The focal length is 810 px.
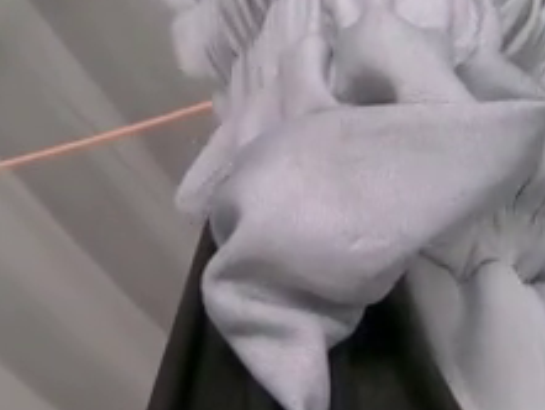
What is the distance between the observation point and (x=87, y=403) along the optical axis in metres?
1.300

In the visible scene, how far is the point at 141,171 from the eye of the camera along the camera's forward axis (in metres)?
1.281

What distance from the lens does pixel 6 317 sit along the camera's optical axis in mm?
1173

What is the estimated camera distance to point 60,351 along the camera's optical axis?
4.116 feet

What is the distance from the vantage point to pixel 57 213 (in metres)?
1.187

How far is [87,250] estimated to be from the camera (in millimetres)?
1232

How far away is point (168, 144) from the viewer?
51.39 inches

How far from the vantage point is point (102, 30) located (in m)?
1.197

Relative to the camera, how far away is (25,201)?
1141mm

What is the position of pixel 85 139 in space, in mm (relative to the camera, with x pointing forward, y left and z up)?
(1199, 285, 98)
